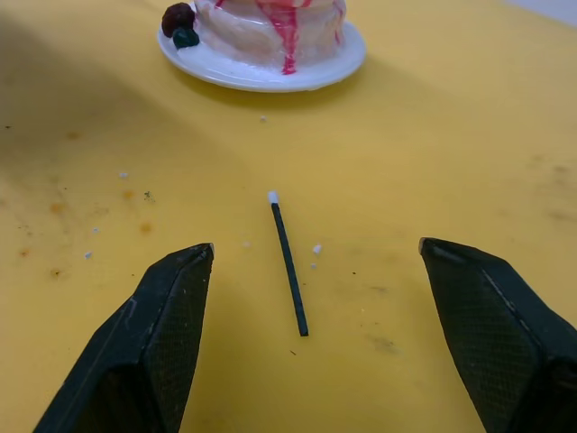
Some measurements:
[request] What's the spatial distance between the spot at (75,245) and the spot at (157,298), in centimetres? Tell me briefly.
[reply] Close to 6.9 centimetres.
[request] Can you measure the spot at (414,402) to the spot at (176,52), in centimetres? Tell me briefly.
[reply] They're about 19.8 centimetres apart.
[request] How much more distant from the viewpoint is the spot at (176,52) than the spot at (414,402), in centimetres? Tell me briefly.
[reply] It's 10.5 centimetres farther away.
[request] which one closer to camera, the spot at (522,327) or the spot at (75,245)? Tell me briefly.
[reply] The spot at (522,327) is closest.
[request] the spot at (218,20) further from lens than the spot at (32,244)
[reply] yes
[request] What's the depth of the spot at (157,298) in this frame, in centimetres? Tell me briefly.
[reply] I'd estimate 7.1 centimetres.
